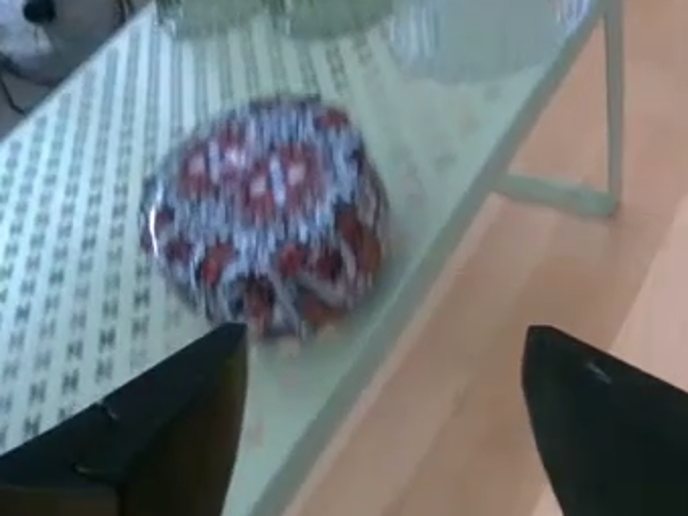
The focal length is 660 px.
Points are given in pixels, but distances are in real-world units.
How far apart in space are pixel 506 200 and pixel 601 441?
29.5 centimetres

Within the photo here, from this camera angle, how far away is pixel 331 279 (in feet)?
0.51

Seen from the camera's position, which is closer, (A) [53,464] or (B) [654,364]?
(A) [53,464]

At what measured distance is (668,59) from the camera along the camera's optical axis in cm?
39.4

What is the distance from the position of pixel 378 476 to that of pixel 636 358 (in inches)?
4.91

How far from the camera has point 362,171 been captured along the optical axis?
15.8 cm

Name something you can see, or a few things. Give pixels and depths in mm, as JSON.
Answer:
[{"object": "purple patterned holder", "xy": [266, 242], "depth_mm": 151}]

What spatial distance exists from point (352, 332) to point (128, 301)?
0.08 m

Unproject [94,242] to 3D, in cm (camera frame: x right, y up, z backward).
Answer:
(-9.0, 0.6, -23.4)

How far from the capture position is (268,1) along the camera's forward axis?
0.919 feet

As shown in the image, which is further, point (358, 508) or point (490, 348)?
point (490, 348)

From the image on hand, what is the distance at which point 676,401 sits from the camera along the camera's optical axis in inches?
3.09

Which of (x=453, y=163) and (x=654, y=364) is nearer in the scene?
(x=453, y=163)

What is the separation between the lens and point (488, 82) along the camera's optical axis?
0.22 metres

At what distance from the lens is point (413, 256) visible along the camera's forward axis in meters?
0.18

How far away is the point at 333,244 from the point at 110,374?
0.290ft

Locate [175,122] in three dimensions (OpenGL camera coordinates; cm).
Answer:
(-6.9, 5.5, -26.6)

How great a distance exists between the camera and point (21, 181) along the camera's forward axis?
0.27 meters
